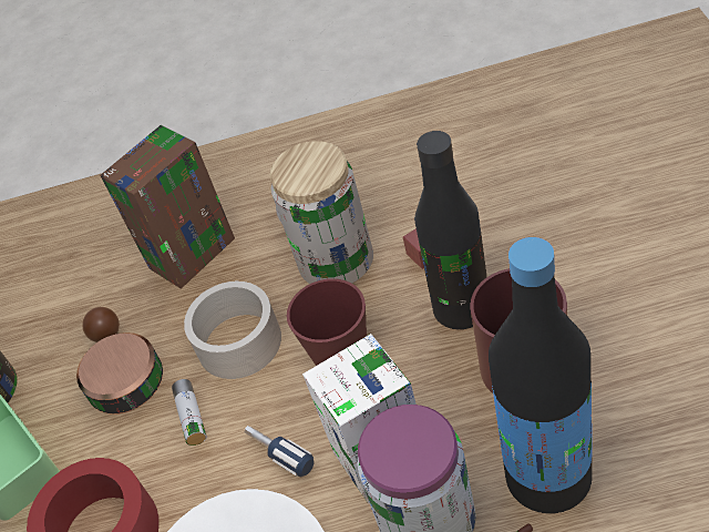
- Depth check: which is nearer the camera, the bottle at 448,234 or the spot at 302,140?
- the bottle at 448,234
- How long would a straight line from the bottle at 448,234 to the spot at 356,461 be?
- around 22.1 cm
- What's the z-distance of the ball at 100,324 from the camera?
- around 105.1 cm
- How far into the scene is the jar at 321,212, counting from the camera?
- around 97.4 cm
